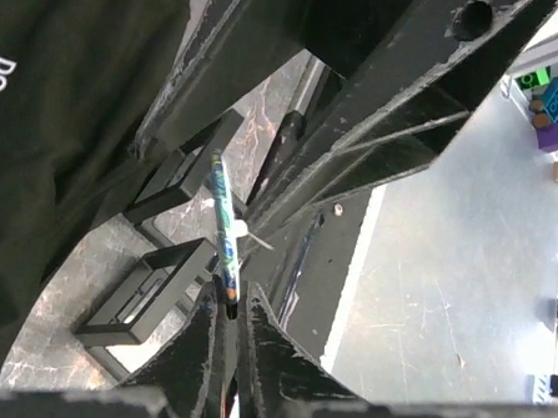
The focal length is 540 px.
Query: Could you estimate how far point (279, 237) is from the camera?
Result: About 43 centimeters.
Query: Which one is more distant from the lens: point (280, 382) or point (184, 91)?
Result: Point (184, 91).
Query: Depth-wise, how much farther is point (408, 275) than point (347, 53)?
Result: About 35 centimeters.
